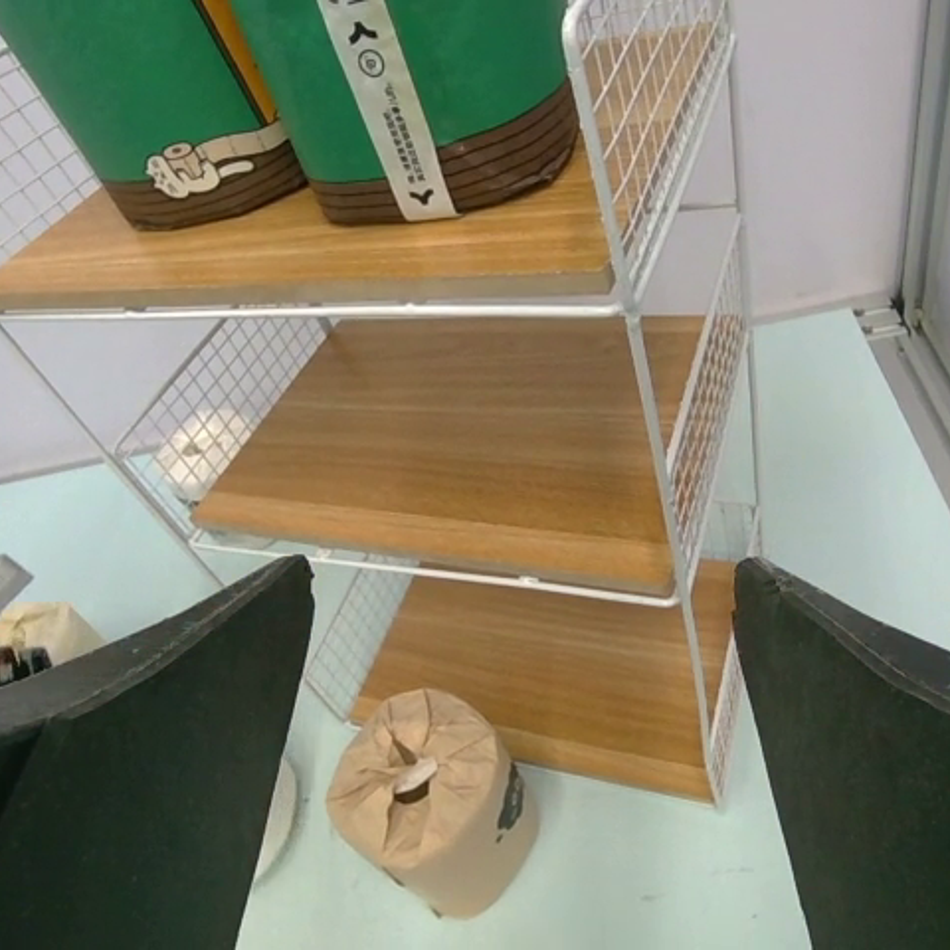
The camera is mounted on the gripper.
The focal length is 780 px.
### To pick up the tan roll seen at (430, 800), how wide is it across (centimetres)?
Maybe 9.6 centimetres.

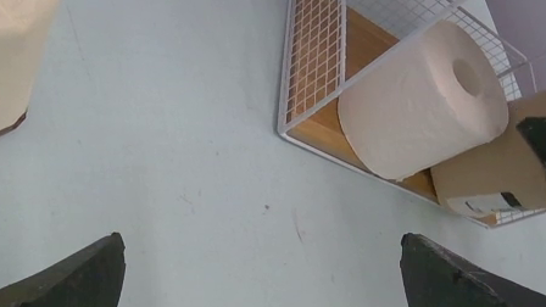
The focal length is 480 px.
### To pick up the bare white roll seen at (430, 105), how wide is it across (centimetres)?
Maybe 9.9 centimetres.

